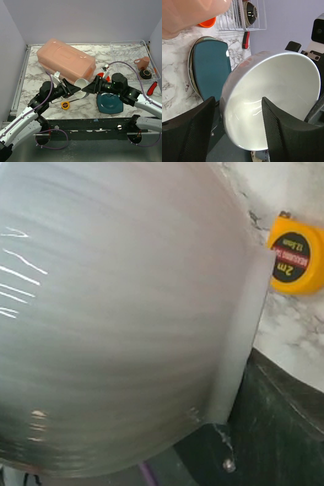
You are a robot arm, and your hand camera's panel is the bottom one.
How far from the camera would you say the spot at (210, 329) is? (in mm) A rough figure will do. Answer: 112 millimeters
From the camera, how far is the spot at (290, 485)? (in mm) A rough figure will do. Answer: 92 millimeters
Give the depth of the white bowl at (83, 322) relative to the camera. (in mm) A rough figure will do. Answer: 98 millimeters
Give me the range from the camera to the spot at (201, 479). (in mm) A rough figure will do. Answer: 476 millimeters
